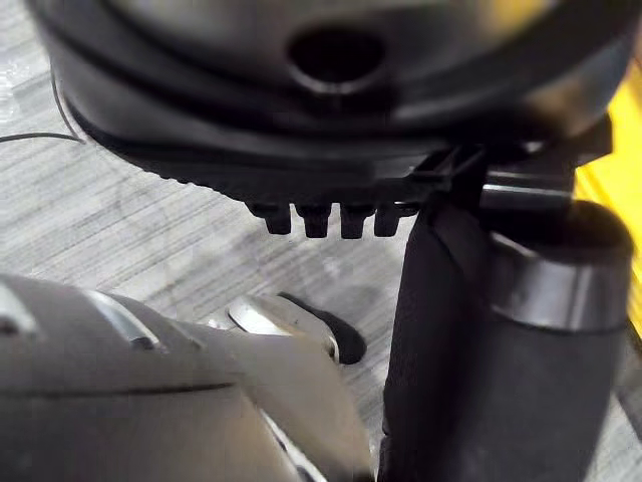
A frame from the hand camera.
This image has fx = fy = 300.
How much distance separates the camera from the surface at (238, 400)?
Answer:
around 9.0 centimetres
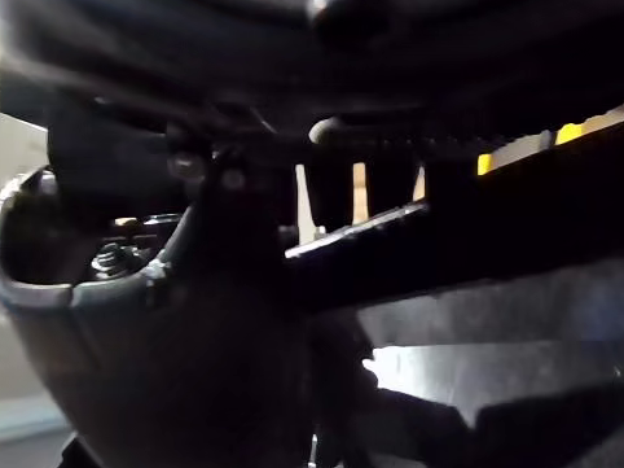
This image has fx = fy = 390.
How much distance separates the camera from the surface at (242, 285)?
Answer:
around 7.5 centimetres
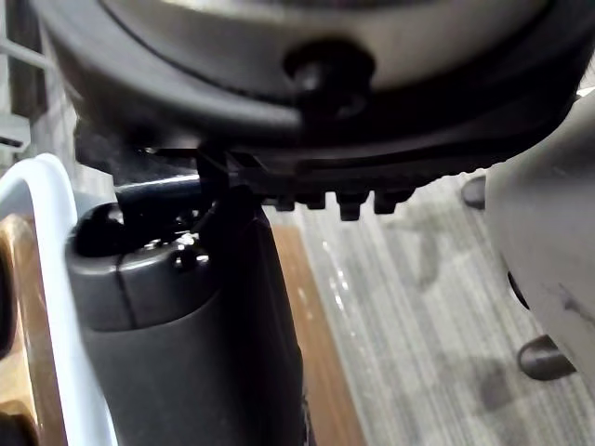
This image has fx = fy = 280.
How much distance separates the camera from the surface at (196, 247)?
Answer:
around 5.2 centimetres
